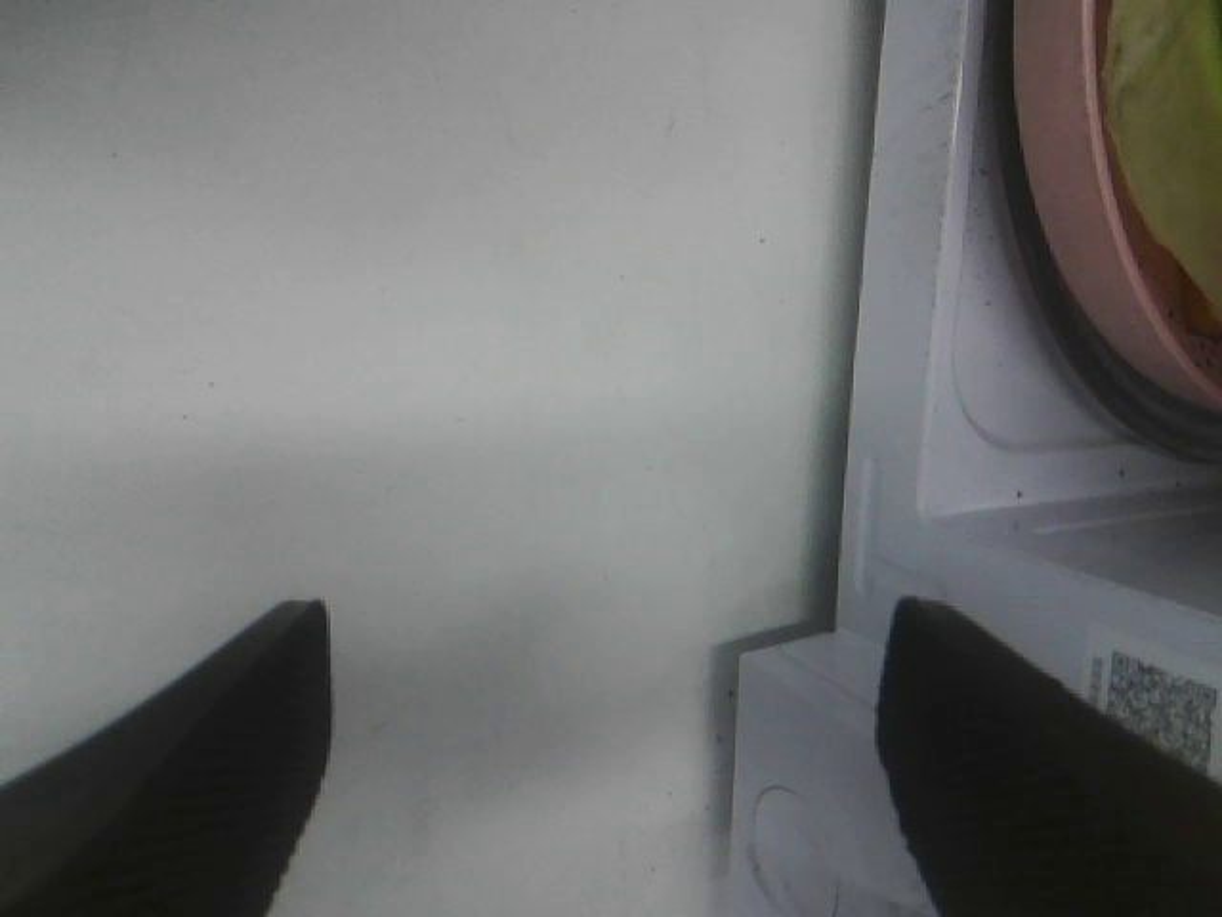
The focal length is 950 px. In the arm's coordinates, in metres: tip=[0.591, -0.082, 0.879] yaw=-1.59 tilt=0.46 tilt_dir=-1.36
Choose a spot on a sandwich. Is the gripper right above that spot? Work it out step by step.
Sandwich: at (1169, 106)
Where the gripper would land: (367, 423)
Gap right in the picture ≈ 0.186 m
Gap up in the picture ≈ 0.078 m
Picture right, in the arm's axes = (cos(yaw), sin(yaw)) = (cos(-1.59), sin(-1.59)) = (-0.019, -1.000)
Picture up, in the arm's axes = (-sin(yaw), cos(yaw)) = (1.000, -0.019)
Move = gap right · picture right + gap up · picture up = 0.186 · (-0.019, -1.000) + 0.078 · (1.000, -0.019) = (0.074, -0.187) m
Target = tip + move = (0.591, -0.082) + (0.074, -0.187) = (0.665, -0.269) m
Distance to move = √(0.074² + (-0.187)²) = 0.201 m
Lined up (within 0.02 m)? 0.201 ≥ 0.02, so no
